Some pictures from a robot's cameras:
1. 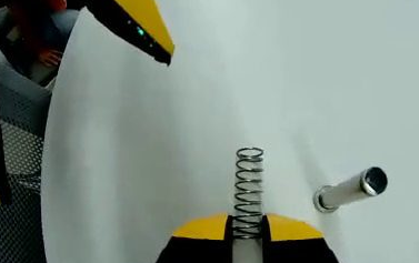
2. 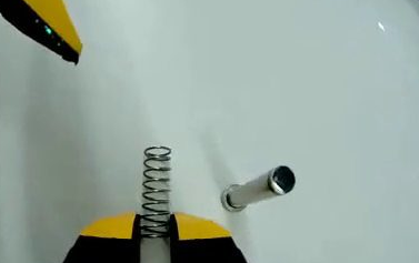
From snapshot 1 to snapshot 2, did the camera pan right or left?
right
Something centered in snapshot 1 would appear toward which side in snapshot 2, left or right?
left
